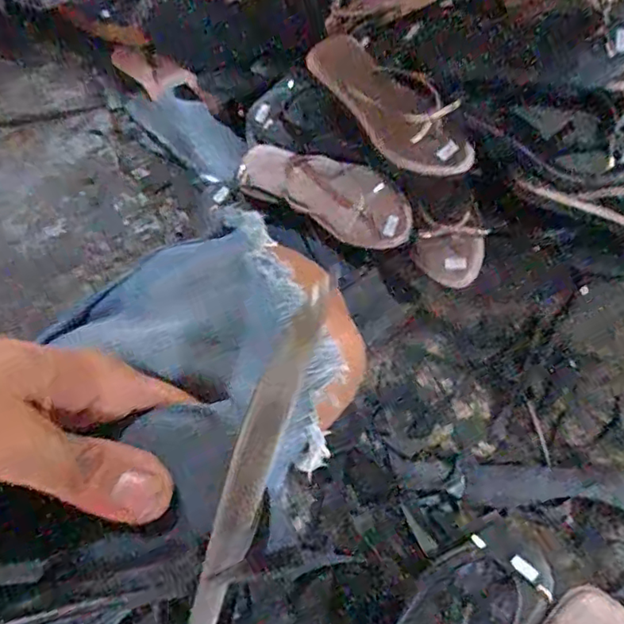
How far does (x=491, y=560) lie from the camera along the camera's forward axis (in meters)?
0.53

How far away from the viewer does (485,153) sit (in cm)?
64.0

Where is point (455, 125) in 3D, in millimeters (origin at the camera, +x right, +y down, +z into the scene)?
(160, -208, 634)

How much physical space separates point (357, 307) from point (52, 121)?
561mm

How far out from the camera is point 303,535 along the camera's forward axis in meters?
0.58

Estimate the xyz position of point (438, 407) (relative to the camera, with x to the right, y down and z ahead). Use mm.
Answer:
(145, 109, 647)

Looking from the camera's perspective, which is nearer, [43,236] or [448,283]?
[448,283]

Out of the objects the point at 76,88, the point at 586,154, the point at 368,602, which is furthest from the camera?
the point at 76,88

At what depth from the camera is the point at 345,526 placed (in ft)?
1.92

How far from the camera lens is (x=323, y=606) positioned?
543mm

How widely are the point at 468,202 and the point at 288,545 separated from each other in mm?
425

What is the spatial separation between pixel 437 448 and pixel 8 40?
92.4 cm

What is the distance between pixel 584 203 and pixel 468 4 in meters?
0.27

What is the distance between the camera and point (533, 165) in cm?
63.7

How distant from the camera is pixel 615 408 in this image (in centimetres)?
64.5

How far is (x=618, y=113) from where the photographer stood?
2.023 feet

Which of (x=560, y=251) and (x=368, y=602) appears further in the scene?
(x=560, y=251)

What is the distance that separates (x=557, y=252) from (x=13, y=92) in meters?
0.85

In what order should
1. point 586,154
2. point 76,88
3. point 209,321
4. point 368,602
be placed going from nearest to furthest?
point 209,321, point 368,602, point 586,154, point 76,88

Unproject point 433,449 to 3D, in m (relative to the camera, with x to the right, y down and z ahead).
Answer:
(0.133, 0.151, 0.623)

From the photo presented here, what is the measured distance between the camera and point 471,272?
66.8cm

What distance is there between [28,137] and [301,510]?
67.6cm
